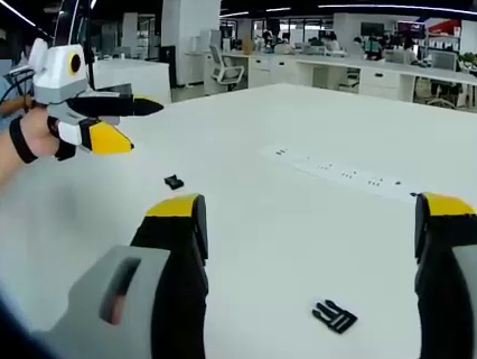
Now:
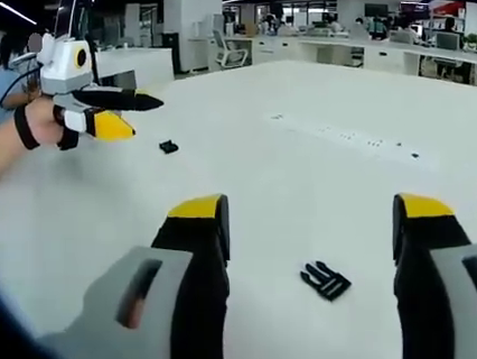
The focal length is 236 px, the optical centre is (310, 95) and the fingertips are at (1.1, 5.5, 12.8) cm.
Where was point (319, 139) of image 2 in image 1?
[322, 178]
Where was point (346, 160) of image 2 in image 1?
[349, 201]
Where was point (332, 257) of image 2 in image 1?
[339, 296]
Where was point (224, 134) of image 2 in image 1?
[226, 169]
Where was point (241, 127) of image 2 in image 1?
[243, 162]
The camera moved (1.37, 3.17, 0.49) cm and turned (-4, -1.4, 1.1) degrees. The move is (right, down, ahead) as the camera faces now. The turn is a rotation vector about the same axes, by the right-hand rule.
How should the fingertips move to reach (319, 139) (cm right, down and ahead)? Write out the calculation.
Match in image 1: (322, 178)
Lens distortion: too large to triangulate
Estimated depth ≈ 32.2 cm
Right of the camera = (x − centre x) × depth ÷ focal length = (319 − 310) × 32.2 ÷ 236 = 1.2 cm
Down from the camera = (y − centre y) × depth ÷ focal length = (139 − 95) × 32.2 ÷ 236 = 6.0 cm
From the fingertips = (right, down, depth) − fingertips = (1.2, 6.0, 32.2) − (1.1, 5.5, 12.8) = (0.1, 0.5, 19.4) cm
Is that point where the fingertips would close? no
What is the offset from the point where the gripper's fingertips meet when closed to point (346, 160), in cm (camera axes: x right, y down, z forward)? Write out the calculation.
Match in image 1: (349, 201)
Lens distortion: too large to triangulate
Estimated depth ≈ 26.9 cm
Right of the camera ≈ 4.2 cm
Down from the camera ≈ 7.7 cm
From the fingertips = (right, down, depth) − fingertips = (4.2, 7.7, 26.9) − (1.1, 5.5, 12.8) = (3.1, 2.2, 14.1) cm
Is that point where the fingertips would close? no
